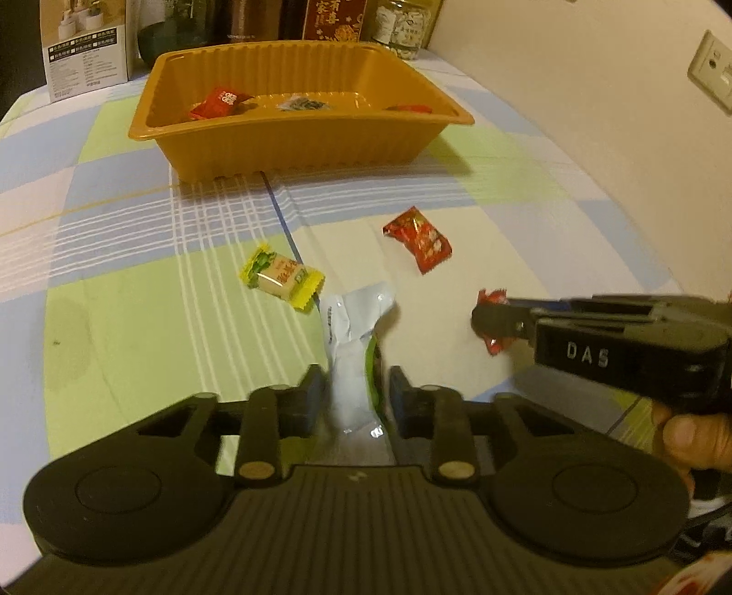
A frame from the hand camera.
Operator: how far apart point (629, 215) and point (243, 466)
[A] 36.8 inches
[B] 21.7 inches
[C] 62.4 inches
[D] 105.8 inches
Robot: B
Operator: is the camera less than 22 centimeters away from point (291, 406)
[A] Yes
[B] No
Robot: A
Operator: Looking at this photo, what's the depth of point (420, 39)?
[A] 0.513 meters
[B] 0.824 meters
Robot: A
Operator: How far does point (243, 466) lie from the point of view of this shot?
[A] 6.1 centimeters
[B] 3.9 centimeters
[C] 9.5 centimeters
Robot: A
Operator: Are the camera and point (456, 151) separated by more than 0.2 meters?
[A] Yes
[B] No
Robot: A
